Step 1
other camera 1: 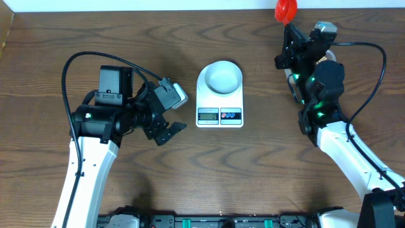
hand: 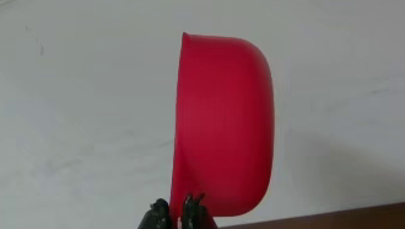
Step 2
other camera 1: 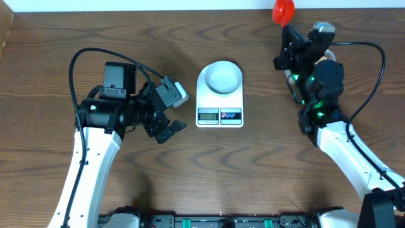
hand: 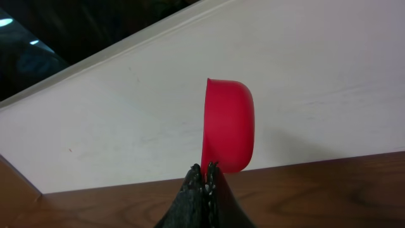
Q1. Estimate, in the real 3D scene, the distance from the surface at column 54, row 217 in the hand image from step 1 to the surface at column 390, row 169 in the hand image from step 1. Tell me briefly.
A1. Looks like 17.5 in.

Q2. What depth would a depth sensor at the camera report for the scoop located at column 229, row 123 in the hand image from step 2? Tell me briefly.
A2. Estimated at 4.1 in.

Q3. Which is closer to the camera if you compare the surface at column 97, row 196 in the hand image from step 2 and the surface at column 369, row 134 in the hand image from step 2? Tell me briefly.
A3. Looks like the surface at column 369, row 134 in the hand image from step 2.

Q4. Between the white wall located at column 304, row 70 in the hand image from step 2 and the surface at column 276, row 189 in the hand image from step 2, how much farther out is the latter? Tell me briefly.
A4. That's about 2.8 in.

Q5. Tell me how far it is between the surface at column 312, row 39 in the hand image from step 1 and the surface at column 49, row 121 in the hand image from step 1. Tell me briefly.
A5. Best guess: 12.6 in.

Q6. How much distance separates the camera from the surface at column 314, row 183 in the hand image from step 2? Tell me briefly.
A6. Its depth is about 15.6 in.

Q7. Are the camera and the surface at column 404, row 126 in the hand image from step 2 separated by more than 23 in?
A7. No.

